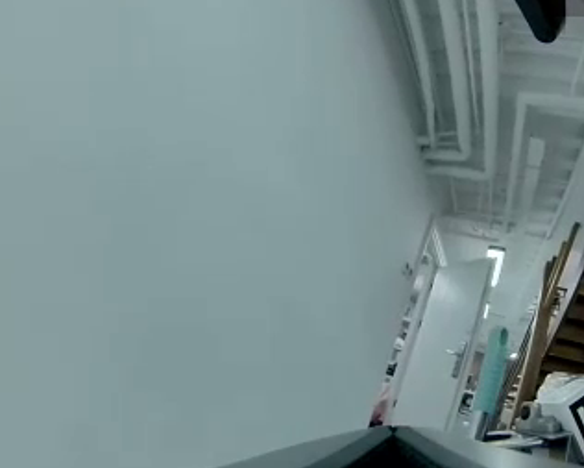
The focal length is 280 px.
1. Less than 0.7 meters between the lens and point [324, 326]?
no
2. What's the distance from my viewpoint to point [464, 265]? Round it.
2.46 meters
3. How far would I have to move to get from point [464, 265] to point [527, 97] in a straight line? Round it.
1.85 meters
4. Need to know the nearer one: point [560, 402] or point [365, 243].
point [560, 402]
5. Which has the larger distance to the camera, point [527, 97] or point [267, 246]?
point [527, 97]
